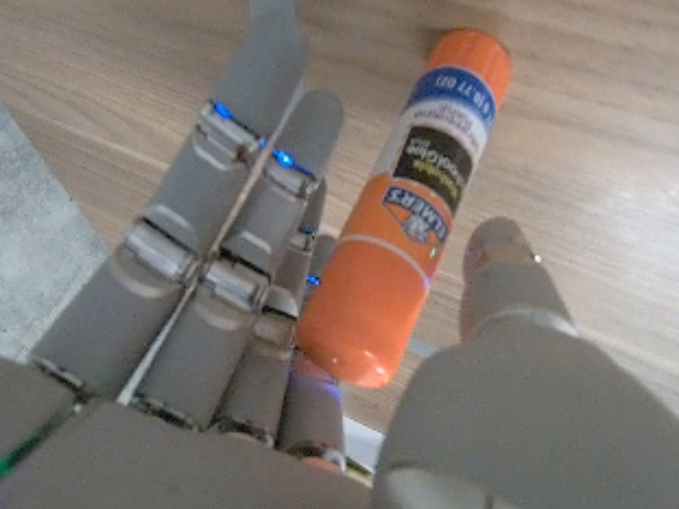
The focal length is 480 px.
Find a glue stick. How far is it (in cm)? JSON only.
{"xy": [361, 313], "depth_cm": 11.0}
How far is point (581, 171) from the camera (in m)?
0.167
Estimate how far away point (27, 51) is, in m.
0.257
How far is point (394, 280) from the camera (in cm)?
11.3
